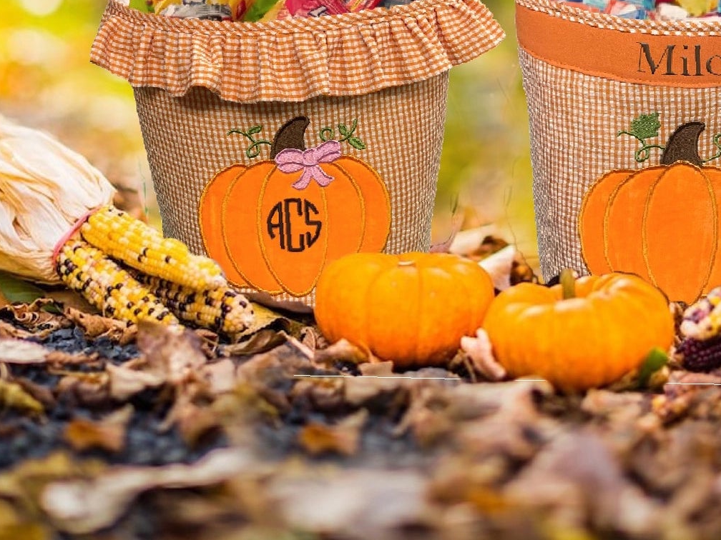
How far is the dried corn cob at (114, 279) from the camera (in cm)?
247.1
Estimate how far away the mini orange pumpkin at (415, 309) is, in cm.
228.3
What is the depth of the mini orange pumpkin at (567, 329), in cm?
212.7
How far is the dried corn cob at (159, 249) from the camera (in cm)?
246.7
